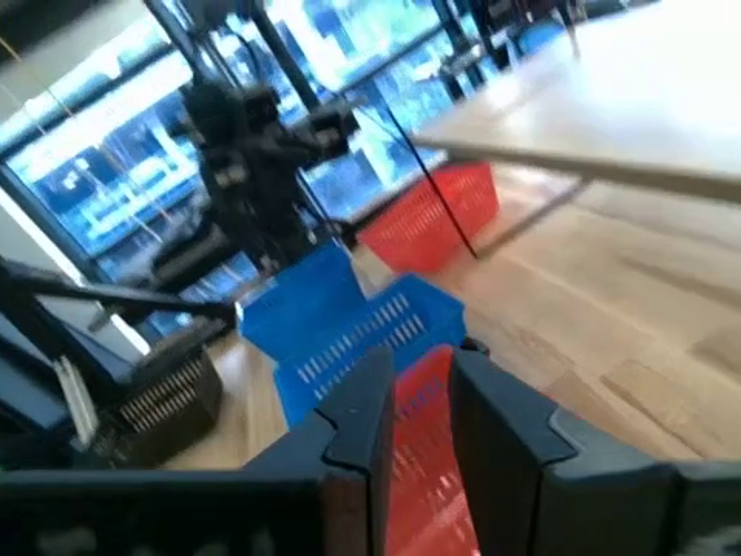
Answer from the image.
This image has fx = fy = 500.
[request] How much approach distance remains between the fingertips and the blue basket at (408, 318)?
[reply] 325 mm.
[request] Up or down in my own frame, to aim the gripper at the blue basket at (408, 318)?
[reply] Down.
